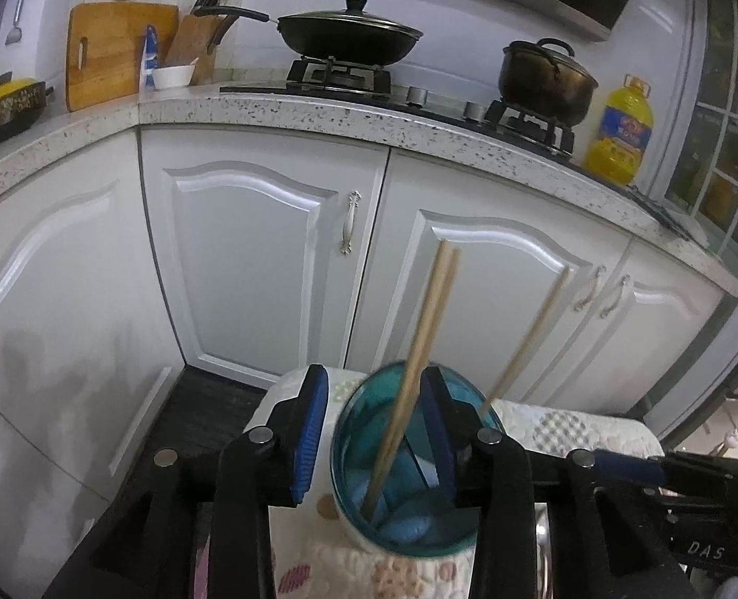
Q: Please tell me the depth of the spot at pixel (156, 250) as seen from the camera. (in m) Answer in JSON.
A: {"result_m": 0.572}
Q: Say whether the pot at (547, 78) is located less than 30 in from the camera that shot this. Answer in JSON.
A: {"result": true}
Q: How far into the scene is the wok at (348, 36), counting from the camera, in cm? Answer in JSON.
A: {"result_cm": 46.2}
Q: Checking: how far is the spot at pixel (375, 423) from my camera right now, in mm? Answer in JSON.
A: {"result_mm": 204}
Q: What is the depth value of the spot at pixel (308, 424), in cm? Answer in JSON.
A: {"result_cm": 9.0}
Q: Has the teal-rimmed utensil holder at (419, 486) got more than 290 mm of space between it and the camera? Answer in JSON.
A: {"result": false}
